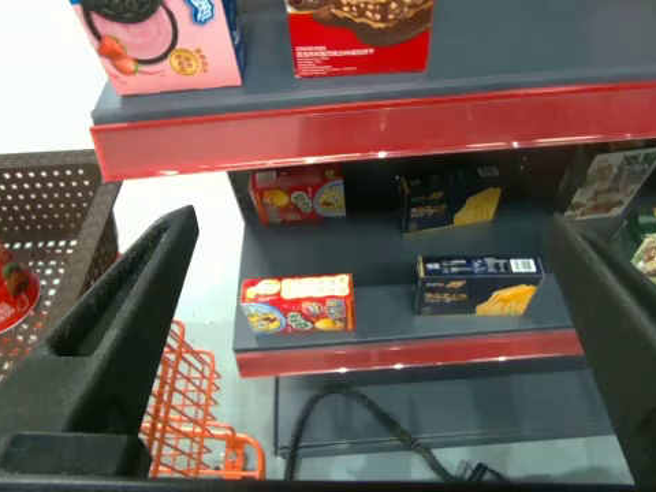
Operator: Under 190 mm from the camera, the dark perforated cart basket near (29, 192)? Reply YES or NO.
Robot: NO.
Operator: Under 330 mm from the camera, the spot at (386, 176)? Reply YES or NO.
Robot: NO.
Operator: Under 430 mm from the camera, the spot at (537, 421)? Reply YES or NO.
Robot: NO.
